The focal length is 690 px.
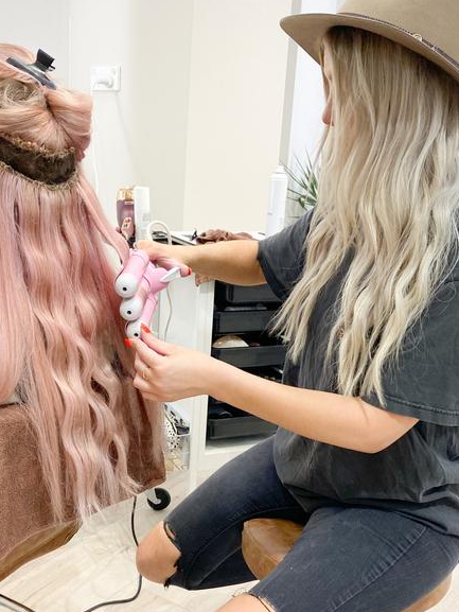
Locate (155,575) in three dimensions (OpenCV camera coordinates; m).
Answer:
(-0.14, 0.51, 1.27)

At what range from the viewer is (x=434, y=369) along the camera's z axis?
951mm

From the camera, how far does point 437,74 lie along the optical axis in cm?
104

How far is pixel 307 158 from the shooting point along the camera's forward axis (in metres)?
2.58

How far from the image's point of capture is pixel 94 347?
1012 mm

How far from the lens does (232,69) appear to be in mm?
2775

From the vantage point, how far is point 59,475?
0.95 m

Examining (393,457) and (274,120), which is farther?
(274,120)

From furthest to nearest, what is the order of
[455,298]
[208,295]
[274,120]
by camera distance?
[274,120]
[208,295]
[455,298]

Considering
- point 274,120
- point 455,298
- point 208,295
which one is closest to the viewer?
point 455,298

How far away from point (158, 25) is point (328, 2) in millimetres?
689

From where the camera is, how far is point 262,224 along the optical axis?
9.66 ft

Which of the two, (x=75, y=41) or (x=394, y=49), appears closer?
(x=394, y=49)

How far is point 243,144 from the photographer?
2.81 m

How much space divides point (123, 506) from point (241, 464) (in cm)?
85

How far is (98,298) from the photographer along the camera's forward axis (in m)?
1.02

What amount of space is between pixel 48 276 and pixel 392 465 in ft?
1.92

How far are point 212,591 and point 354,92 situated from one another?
1.26m

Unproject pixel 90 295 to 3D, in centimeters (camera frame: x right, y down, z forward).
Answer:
(-20, -2, 101)

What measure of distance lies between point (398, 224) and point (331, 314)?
0.62ft

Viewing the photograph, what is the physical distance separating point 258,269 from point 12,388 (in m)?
0.66

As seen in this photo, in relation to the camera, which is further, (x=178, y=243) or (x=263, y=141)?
(x=263, y=141)

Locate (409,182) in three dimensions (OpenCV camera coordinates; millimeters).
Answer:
(258, -175, 1029)
